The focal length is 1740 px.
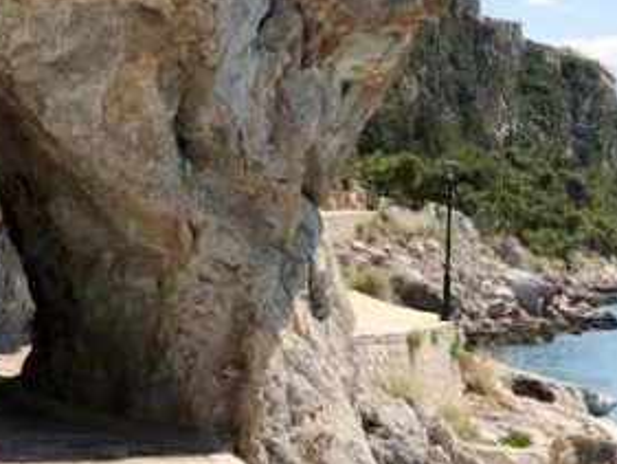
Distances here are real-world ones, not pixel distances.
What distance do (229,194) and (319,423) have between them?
6.88 ft

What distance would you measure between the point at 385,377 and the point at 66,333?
874 centimetres

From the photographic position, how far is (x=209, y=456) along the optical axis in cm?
1295

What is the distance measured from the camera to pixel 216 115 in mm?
14260

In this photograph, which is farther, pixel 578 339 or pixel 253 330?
pixel 578 339

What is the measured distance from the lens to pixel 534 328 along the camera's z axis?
66.4 metres

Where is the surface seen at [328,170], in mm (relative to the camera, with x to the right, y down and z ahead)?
(185, -578, 16318)

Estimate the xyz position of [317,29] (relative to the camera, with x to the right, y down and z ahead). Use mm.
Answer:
(78, -1790, 15353)

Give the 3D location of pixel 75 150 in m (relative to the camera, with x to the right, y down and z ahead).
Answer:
(-1.87, -0.65, 13.91)

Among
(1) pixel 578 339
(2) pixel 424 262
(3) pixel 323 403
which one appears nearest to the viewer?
(3) pixel 323 403

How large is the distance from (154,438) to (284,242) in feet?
7.60

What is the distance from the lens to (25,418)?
48.9ft

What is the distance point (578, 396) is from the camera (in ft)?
118

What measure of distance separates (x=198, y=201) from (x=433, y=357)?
1295cm

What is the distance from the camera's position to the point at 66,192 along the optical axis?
15014 mm

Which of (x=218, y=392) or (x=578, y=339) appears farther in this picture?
(x=578, y=339)

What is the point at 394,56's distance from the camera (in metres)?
16.4

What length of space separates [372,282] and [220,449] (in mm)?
28102

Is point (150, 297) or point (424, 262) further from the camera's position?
point (424, 262)

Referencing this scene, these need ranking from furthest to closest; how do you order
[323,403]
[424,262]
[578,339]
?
1. [578,339]
2. [424,262]
3. [323,403]

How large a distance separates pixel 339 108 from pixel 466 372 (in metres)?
14.5

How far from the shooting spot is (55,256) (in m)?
16.1

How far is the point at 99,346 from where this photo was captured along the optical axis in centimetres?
1556
